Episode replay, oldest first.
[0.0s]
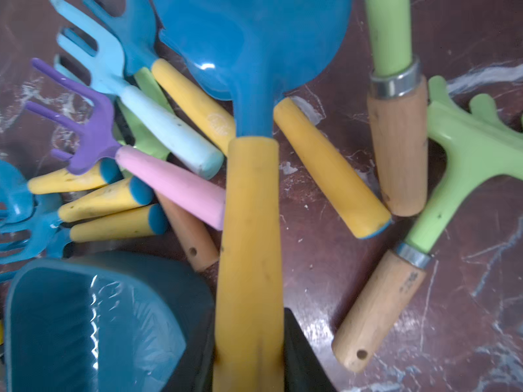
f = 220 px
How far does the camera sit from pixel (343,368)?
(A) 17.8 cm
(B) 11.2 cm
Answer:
(A) 17.8 cm
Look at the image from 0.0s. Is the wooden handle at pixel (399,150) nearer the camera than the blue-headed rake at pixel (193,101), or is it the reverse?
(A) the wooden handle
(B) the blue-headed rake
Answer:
(A) the wooden handle
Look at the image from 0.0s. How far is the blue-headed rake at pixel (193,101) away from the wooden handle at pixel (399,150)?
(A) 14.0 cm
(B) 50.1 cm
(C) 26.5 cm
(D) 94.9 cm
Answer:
(A) 14.0 cm
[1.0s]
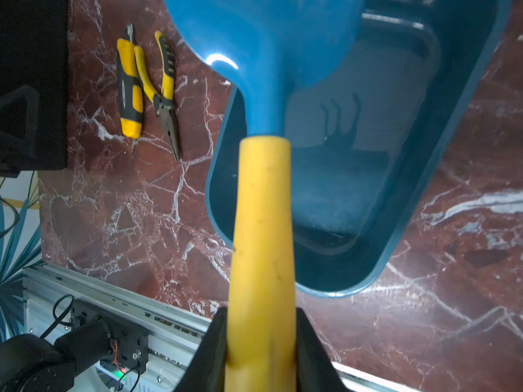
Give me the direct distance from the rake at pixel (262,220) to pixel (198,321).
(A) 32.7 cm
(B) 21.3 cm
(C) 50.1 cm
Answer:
(A) 32.7 cm
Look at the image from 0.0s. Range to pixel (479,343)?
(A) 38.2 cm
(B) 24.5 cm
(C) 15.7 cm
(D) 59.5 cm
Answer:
(C) 15.7 cm
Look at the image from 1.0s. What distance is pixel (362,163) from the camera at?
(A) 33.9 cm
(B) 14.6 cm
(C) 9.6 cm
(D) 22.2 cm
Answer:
(D) 22.2 cm
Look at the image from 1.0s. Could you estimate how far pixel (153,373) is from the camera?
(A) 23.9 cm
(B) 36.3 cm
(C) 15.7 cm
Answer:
(B) 36.3 cm
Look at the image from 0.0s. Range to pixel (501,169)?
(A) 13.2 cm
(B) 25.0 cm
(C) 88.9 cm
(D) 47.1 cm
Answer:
(A) 13.2 cm
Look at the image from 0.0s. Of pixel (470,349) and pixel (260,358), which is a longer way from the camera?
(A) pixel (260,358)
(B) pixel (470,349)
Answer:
(B) pixel (470,349)
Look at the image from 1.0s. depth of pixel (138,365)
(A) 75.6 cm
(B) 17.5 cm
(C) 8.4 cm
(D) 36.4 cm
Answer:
(D) 36.4 cm
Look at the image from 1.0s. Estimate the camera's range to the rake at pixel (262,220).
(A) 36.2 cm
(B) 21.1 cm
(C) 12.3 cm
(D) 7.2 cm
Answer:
(D) 7.2 cm
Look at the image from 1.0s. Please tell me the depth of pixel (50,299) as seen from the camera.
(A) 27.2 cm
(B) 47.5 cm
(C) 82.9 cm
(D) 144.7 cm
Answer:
(B) 47.5 cm
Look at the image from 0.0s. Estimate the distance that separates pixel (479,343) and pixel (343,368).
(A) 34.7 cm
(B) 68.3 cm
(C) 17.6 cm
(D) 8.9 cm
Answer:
(D) 8.9 cm
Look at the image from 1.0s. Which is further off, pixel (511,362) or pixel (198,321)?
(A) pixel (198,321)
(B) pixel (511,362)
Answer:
(A) pixel (198,321)
